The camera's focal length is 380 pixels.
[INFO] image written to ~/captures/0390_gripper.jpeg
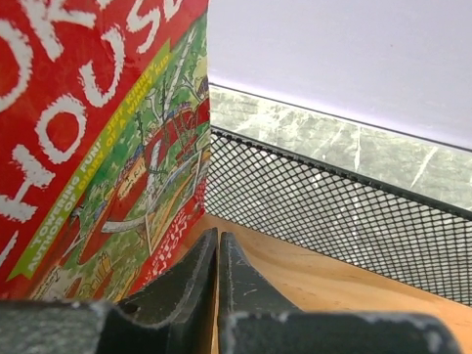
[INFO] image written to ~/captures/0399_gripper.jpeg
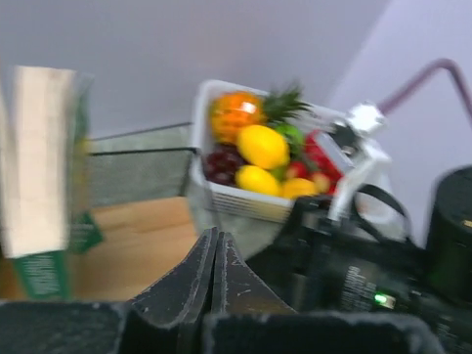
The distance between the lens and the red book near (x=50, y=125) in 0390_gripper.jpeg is 2.7 in.
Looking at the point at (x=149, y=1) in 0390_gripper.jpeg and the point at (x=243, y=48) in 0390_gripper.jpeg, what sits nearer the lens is the point at (x=149, y=1) in 0390_gripper.jpeg.
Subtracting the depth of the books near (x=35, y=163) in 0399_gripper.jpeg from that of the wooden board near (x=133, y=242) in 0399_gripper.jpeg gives 8.2 in.
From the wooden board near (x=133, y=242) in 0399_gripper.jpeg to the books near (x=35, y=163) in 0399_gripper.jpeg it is 8.7 in.
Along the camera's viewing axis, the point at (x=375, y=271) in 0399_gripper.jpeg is 9.3 in out.
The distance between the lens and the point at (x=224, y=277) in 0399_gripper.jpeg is 3.8 in.
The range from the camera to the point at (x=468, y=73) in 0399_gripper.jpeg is 25.8 in.
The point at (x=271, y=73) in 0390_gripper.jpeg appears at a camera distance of 18.5 in.
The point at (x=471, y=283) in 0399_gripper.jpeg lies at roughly 7.3 in from the camera.
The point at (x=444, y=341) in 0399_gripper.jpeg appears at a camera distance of 8.5 in.
